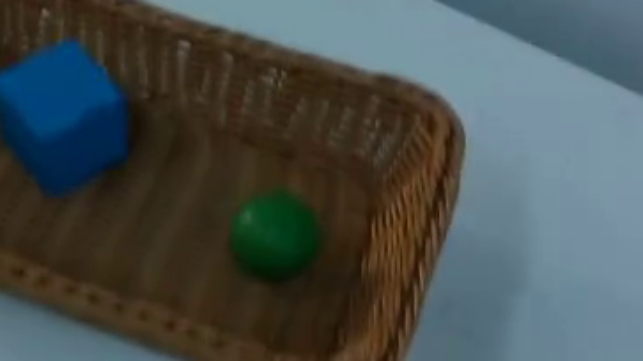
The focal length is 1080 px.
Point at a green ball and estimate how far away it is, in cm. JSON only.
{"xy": [275, 234], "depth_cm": 52.7}
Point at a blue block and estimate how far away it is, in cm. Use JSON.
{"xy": [59, 107], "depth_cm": 54.6}
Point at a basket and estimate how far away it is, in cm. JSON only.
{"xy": [240, 115], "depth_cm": 60.3}
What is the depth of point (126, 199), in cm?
58.2
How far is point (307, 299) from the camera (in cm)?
55.1
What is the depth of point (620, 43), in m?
0.678
